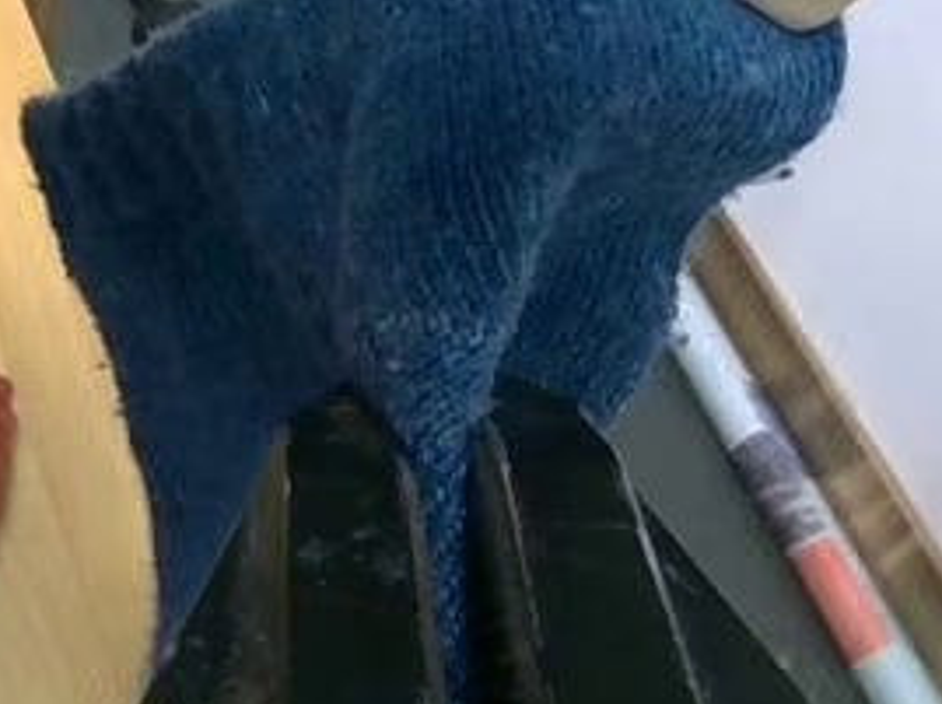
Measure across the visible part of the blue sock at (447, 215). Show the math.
True span ≈ 4.9 cm
Opposite edges: (146, 51), (665, 334)
Apparent span = √((665 - 146)² + (334 - 51)²) = 591 px
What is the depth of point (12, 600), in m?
0.25
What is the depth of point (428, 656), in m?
0.07
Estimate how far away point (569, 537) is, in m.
0.07
